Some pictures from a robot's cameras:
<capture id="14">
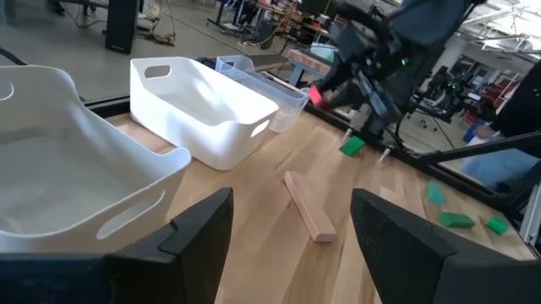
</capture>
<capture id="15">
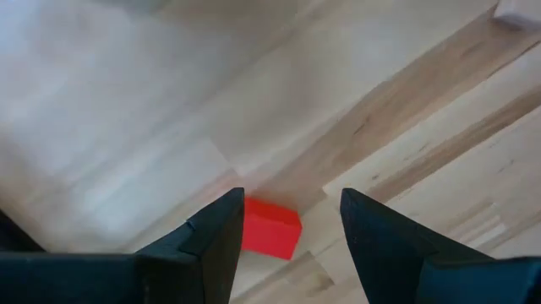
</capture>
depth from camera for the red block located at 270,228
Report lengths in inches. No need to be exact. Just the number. 8
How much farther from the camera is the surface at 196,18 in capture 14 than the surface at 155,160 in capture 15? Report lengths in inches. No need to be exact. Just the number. 192
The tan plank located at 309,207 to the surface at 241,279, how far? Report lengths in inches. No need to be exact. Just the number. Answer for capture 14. 5
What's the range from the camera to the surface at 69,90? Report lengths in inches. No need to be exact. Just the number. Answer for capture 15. 8
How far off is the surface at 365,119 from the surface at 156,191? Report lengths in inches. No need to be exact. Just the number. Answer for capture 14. 25
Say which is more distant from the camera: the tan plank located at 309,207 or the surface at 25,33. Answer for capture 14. surface at 25,33
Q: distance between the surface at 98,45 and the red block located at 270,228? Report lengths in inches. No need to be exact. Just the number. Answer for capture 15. 7
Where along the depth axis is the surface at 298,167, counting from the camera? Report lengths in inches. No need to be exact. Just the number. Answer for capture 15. 9
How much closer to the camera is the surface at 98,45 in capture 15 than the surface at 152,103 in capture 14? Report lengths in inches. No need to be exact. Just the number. 7
